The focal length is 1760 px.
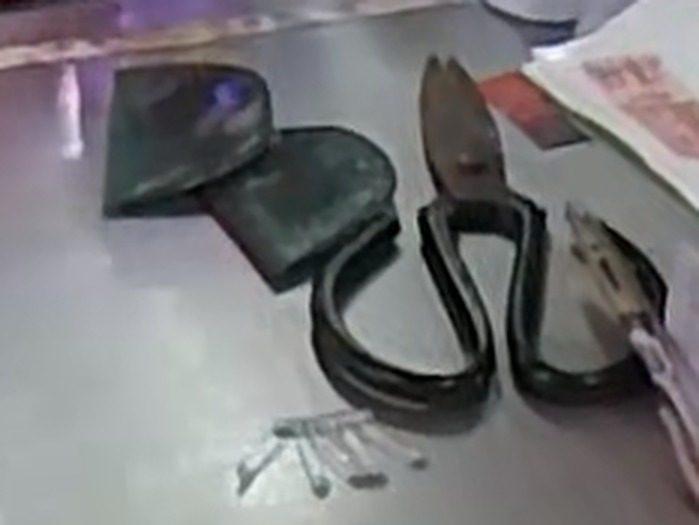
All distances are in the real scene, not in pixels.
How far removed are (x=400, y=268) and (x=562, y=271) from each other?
0.051m

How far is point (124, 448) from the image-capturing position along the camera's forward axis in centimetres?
48.2

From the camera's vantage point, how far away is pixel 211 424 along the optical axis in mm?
489

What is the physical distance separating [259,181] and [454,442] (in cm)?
13.1

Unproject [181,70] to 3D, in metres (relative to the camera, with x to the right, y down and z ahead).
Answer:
(-0.059, -0.068, 0.629)

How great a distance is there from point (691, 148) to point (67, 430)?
193mm

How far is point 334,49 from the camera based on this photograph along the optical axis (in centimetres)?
66.7

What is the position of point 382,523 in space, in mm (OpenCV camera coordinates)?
(9, 69, 471)

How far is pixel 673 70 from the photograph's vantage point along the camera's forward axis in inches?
21.09

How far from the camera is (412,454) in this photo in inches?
19.18

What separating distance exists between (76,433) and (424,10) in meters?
0.274

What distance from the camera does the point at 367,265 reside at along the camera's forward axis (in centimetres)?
55.2

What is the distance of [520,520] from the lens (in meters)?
0.469

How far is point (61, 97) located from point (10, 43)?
0.040 meters

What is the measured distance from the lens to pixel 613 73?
533mm

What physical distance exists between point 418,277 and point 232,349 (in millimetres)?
72

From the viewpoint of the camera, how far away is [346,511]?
1.553 feet

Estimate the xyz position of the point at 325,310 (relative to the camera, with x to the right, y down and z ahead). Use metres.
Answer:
(-0.007, 0.014, 0.519)
